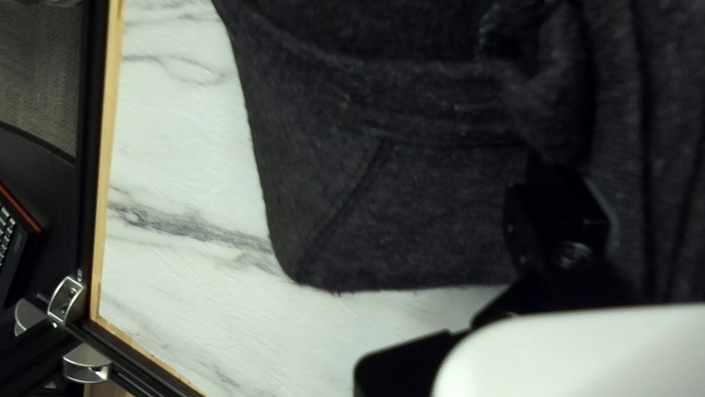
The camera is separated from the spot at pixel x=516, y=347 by 0.08m.
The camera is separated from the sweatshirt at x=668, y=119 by 0.10m.
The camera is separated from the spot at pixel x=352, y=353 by 0.37m.
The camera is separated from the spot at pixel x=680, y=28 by 0.10m.
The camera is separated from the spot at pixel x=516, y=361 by 0.07m.
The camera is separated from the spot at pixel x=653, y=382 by 0.07m.
